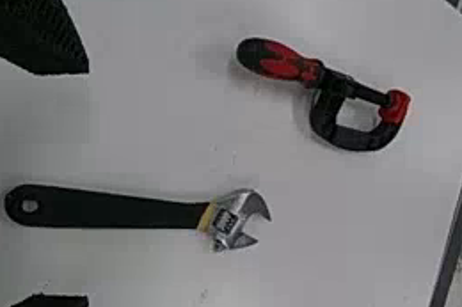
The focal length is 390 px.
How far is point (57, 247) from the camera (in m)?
0.246
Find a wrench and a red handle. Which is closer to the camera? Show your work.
Wrench: at (43, 206), depth: about 23.0 cm
Red handle: at (269, 57), depth: about 26.6 cm
Depths: 23.0 < 26.6
Closer: wrench
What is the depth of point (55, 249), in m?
0.246
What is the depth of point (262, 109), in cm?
31.3
